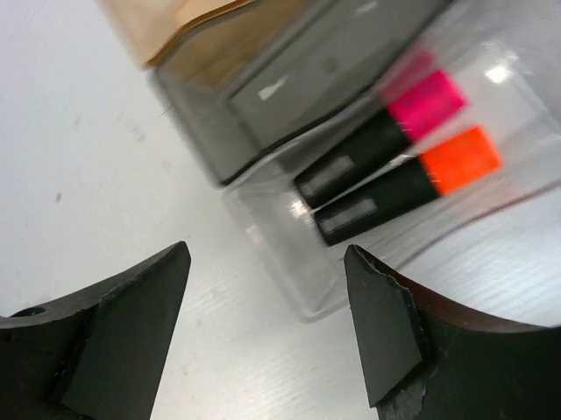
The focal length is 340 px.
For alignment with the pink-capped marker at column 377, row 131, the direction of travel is right.
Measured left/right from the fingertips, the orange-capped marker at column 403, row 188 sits 73 mm to the right.
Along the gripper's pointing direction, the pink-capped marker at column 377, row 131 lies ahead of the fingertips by 75 mm.
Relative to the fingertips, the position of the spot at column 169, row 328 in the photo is lower.
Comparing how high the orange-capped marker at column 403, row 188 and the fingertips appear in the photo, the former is higher.
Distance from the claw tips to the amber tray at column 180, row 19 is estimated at 135 mm.
